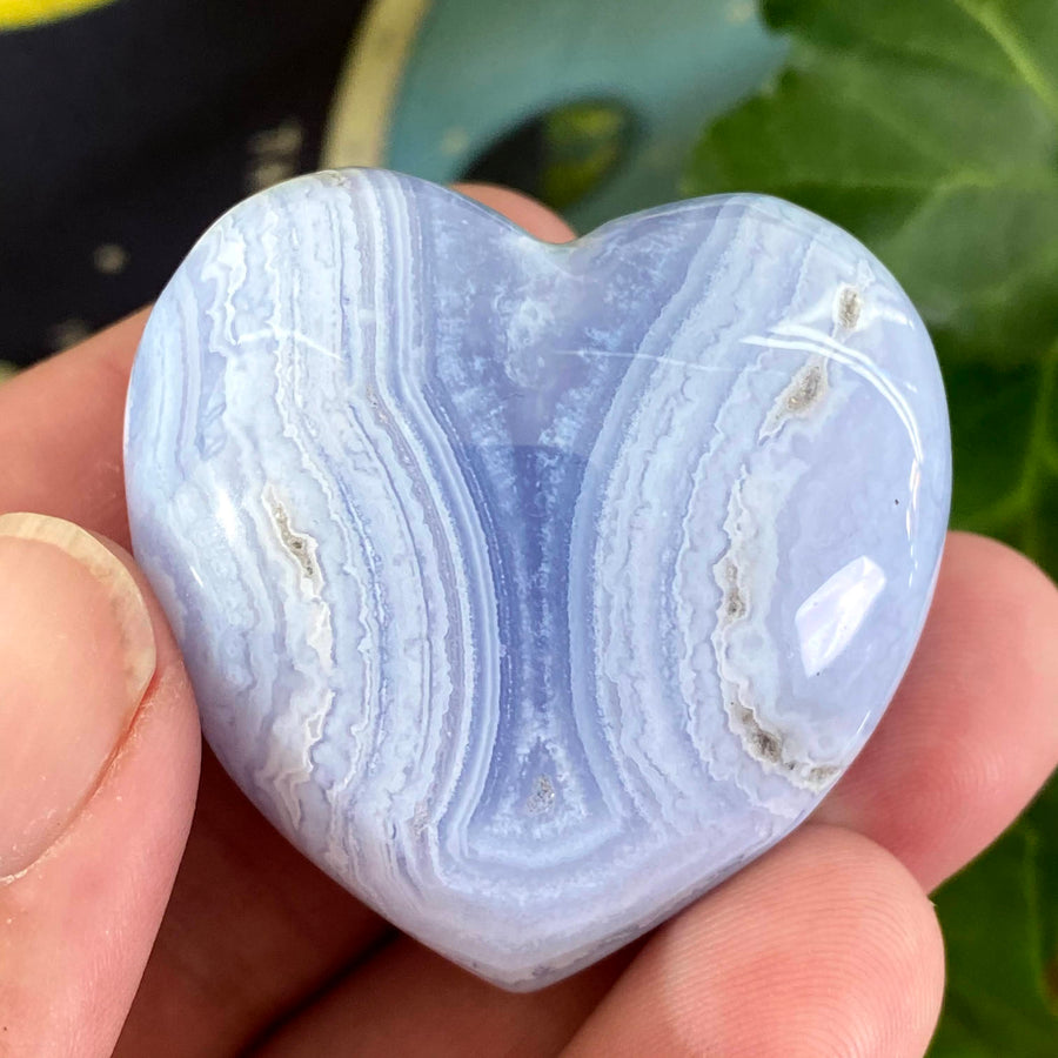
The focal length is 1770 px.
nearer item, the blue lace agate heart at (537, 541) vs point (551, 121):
The blue lace agate heart at (537, 541)
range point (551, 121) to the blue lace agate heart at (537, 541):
2.4 inches
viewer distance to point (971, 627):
4.9 inches
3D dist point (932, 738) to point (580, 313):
1.6 inches
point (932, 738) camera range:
4.8 inches
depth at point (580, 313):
4.1 inches
